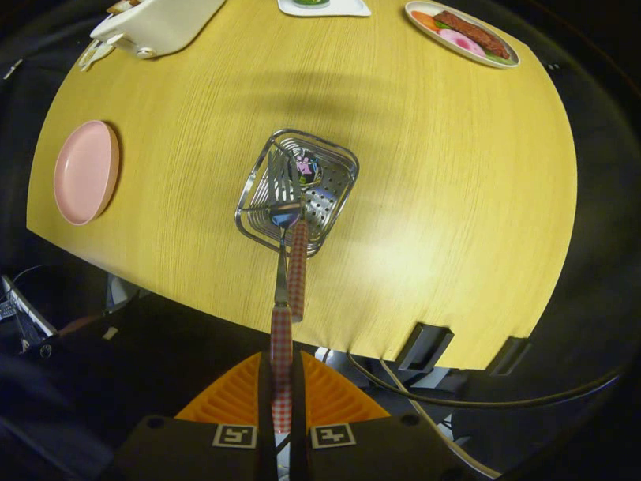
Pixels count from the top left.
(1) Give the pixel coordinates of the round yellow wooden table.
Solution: <444, 199>
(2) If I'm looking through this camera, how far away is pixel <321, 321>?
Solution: around 31.2 centimeters
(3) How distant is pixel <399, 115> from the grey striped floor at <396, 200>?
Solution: not in frame
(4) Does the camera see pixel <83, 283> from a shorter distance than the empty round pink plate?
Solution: no
